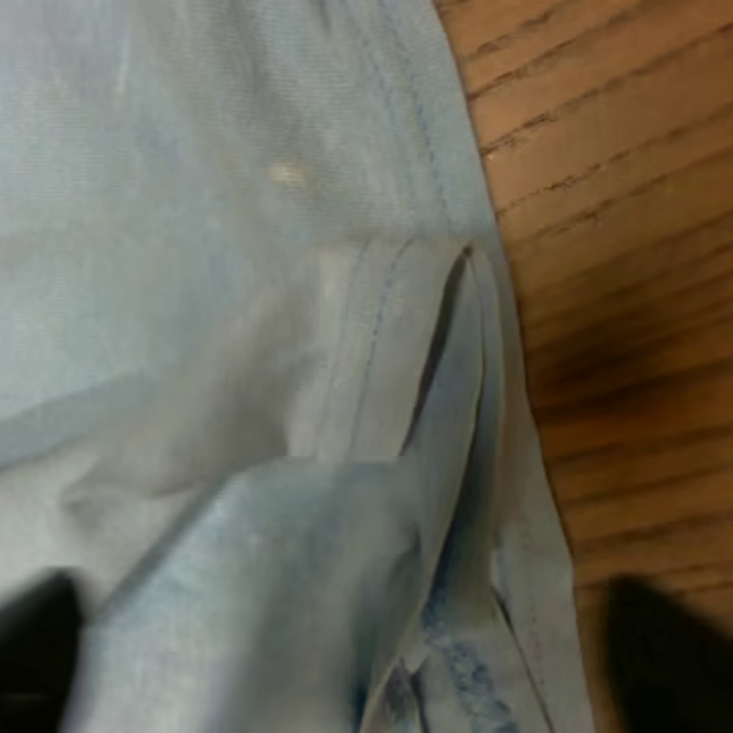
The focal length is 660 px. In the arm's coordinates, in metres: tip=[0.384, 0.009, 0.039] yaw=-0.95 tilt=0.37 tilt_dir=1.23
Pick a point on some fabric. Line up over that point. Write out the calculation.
Fabric: pixel (110, 345)
Where the gripper would land: (387, 507)
Gap right in the picture ≈ -0.066 m
Gap up in the picture ≈ 0.031 m
Picture right, in the arm's axes = (cos(yaw), sin(yaw)) = (cos(-0.95), sin(-0.95)) = (0.582, -0.813)
Picture up, in the arm's axes = (-sin(yaw), cos(yaw)) = (0.813, 0.582)
Move = gap right · picture right + gap up · picture up = -0.066 · (0.582, -0.813) + 0.031 · (0.813, 0.582) = (-0.013, 0.072) m
Target = tip + move = (0.384, 0.009) + (-0.013, 0.072) = (0.371, 0.081) m
Distance to move = √((-0.013)² + 0.072²) = 0.073 m
Lined up before the move (within 0.02 m)? 0.073 ≥ 0.02, so no
